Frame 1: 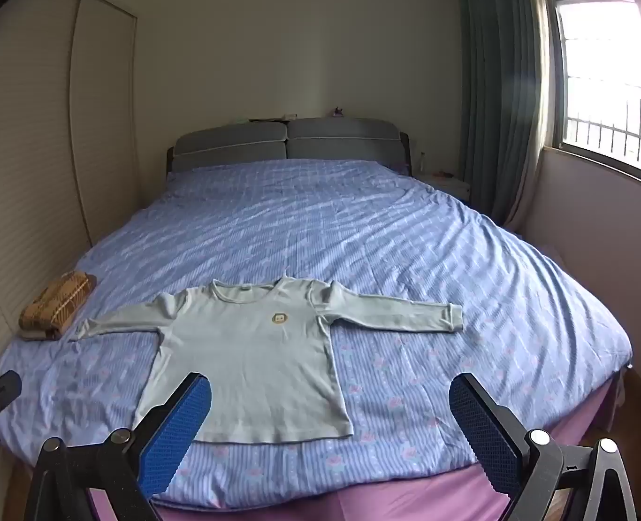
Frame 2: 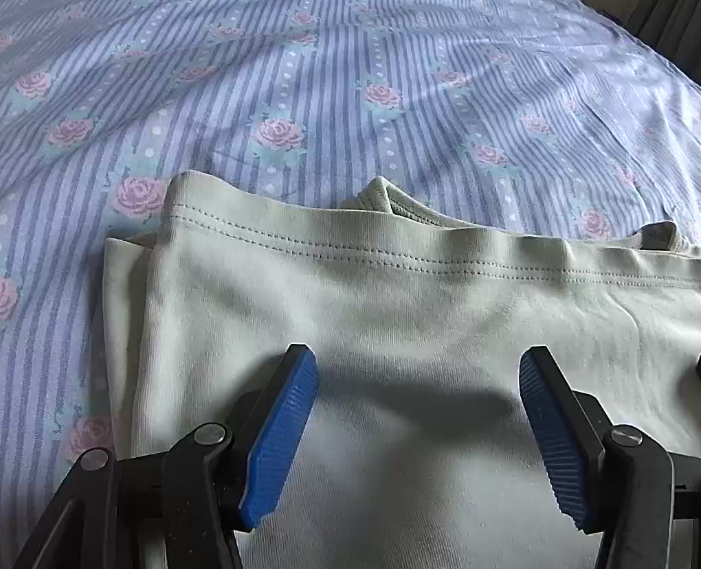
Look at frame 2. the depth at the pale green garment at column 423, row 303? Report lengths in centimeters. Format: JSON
{"answer_cm": 13.9}
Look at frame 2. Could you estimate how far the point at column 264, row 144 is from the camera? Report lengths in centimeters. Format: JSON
{"answer_cm": 16.9}
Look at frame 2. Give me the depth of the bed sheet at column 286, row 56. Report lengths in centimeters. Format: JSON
{"answer_cm": 20.4}
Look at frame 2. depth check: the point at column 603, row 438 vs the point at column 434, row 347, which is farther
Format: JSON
{"answer": "point at column 434, row 347"}
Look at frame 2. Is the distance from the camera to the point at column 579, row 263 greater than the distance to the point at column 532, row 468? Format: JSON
{"answer": true}
